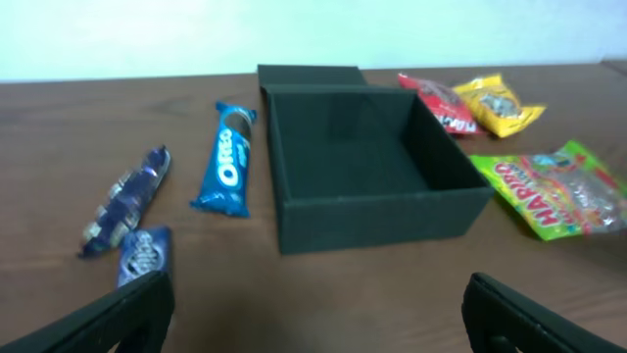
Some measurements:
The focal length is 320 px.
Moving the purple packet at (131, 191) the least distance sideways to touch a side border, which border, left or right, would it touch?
left

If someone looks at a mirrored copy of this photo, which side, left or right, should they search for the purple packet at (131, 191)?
right

